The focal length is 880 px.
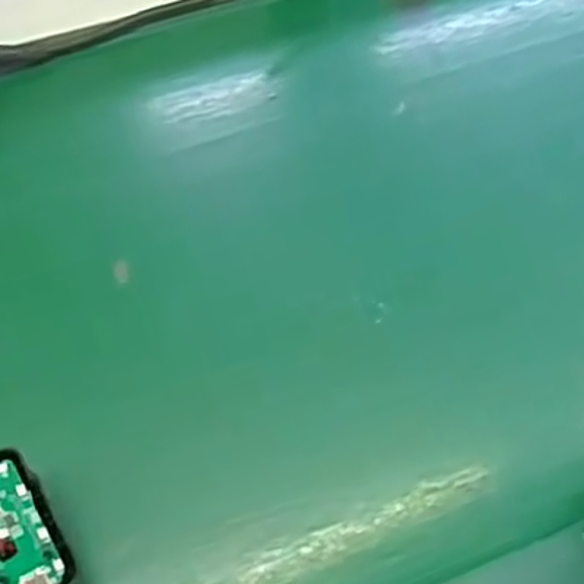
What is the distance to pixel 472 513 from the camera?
43.0 cm

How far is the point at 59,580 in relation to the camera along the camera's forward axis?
0.40 m

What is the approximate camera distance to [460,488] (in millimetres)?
435

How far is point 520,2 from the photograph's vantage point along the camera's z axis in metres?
0.60

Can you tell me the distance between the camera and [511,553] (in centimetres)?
41.5

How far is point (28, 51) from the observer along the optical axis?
0.56 m

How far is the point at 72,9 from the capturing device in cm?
57.7
